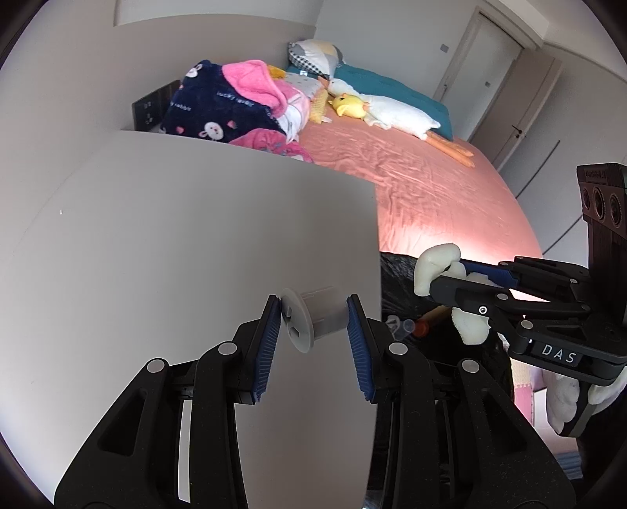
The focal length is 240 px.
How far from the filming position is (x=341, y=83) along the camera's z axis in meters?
1.286

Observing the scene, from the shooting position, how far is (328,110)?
1.229m

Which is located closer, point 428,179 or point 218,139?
point 218,139

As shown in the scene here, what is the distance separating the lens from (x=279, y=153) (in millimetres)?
464

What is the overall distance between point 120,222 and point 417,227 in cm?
85.8

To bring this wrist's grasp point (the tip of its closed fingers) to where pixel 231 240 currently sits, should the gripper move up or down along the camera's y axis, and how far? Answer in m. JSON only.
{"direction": "up", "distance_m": 0.044}

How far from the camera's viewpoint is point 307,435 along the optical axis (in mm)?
149

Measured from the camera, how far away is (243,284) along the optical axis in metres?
0.214

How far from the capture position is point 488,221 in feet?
3.309

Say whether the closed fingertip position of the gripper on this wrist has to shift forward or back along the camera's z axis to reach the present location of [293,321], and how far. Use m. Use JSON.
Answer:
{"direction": "back", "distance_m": 0.022}

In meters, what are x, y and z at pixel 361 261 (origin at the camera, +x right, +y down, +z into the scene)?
(0.052, 0.014, 0.267)

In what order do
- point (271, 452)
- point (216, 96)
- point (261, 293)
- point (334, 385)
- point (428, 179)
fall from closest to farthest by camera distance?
point (271, 452)
point (334, 385)
point (261, 293)
point (216, 96)
point (428, 179)

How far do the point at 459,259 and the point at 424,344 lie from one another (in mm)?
473

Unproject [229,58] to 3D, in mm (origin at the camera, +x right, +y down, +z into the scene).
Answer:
(-297, -664, 607)

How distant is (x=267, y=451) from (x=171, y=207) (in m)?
0.264

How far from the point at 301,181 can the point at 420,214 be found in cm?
68.9

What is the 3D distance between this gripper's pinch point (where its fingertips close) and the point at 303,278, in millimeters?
106

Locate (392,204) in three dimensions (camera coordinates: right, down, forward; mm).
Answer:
(286, -163, 843)

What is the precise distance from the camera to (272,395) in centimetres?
16.3

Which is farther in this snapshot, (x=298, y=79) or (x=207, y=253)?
(x=298, y=79)

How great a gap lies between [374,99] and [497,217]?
3.340 ft

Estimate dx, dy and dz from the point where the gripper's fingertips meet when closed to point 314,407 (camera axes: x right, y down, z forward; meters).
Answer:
(0.000, 0.093, 0.035)

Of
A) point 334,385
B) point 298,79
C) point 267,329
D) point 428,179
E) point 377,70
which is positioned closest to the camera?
point 267,329

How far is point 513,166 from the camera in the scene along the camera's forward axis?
1879 millimetres

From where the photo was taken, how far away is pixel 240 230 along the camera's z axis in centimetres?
25.0

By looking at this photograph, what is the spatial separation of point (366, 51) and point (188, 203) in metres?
2.806

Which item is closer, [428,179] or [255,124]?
[255,124]
